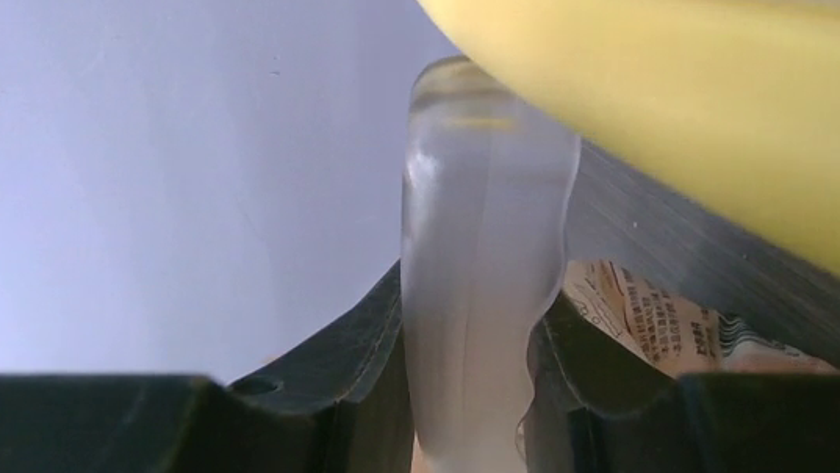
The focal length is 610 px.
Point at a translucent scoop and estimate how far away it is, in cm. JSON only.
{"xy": [491, 165], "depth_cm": 8.8}
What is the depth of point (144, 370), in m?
0.670
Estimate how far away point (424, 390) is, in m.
0.111
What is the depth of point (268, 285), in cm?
67.5
